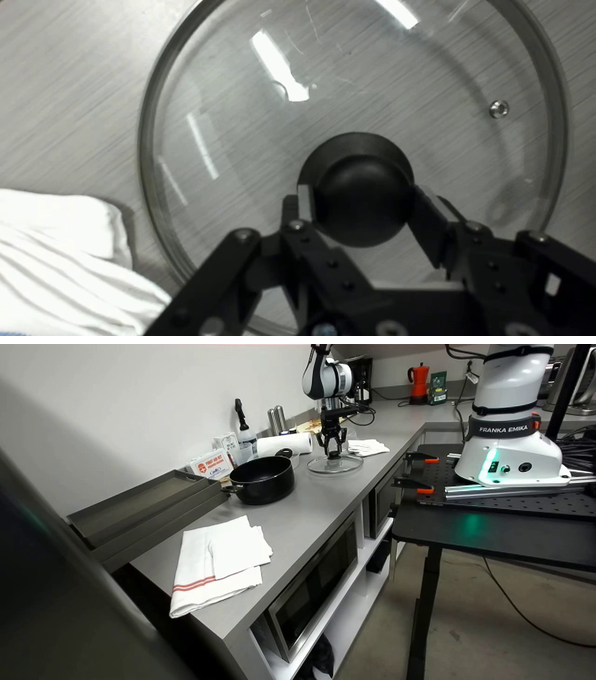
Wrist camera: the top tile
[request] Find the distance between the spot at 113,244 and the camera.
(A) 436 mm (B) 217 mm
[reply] B
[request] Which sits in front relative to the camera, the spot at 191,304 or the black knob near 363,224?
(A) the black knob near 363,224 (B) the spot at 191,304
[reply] B
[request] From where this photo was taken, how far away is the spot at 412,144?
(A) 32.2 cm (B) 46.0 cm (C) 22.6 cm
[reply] C
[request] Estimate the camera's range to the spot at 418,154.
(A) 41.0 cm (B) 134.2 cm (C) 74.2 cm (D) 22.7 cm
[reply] D
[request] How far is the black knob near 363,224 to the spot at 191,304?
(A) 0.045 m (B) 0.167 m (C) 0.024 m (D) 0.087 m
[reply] D
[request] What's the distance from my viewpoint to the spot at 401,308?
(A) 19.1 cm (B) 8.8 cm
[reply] B
